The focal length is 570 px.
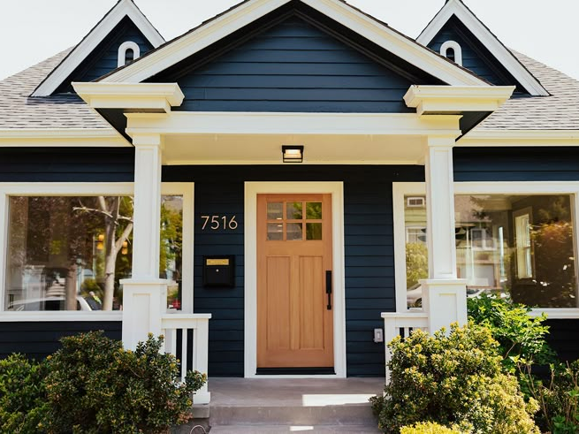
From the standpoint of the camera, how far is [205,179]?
6.39 metres

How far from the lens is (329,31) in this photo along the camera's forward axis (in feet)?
16.7

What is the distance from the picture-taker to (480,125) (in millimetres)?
6321

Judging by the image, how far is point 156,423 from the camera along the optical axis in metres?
4.20

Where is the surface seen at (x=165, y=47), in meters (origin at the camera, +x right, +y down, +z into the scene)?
(-1.04, -1.43, 4.81)

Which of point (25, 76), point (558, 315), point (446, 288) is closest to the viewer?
point (446, 288)

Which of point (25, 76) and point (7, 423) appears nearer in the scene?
point (7, 423)

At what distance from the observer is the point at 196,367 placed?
4810 mm

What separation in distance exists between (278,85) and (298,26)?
591 mm

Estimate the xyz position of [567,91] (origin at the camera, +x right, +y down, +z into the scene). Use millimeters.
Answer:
(3568, -1613, 7311)

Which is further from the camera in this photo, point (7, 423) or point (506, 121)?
point (506, 121)

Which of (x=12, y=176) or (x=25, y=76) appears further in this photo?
(x=25, y=76)

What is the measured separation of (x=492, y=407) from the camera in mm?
4278

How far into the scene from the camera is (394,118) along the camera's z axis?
16.3ft

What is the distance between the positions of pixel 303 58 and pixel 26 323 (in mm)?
3956

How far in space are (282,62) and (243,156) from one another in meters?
1.32

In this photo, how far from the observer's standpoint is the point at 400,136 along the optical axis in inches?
200

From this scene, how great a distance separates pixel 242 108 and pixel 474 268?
3268mm

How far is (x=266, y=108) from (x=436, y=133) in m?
1.49

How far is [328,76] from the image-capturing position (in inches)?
198

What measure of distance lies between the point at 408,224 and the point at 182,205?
2.55 m

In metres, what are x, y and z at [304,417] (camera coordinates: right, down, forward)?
(0.13, 1.71, 4.86)

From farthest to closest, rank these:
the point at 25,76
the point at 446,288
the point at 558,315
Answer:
the point at 25,76, the point at 558,315, the point at 446,288
